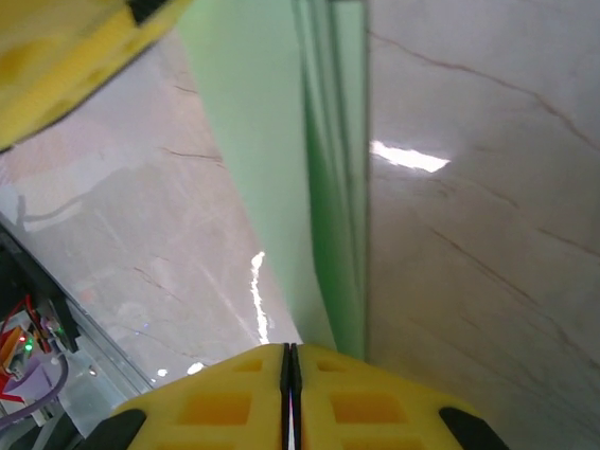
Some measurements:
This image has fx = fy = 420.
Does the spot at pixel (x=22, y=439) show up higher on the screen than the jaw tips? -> No.
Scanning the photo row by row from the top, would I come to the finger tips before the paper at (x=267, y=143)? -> No.
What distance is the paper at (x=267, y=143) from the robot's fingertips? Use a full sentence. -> The paper at (x=267, y=143) sits 4.9cm from the gripper's fingertips.
